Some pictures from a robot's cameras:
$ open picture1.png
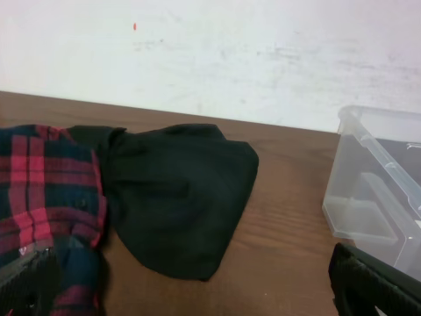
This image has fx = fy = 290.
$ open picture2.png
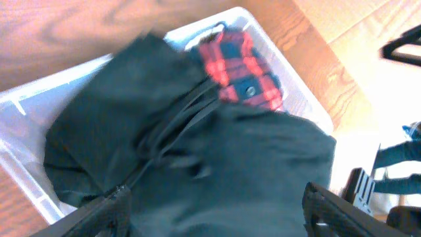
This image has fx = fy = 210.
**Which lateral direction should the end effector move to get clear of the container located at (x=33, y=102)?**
Right

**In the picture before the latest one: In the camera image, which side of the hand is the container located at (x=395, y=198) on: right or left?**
Right

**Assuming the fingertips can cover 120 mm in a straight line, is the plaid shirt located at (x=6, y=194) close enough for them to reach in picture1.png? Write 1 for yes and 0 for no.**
0

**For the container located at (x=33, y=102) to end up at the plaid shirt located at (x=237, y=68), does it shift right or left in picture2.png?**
Right

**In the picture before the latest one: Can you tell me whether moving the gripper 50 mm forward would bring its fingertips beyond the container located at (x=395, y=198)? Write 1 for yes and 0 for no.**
0

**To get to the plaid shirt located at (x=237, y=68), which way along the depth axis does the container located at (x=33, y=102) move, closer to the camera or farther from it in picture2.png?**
Farther

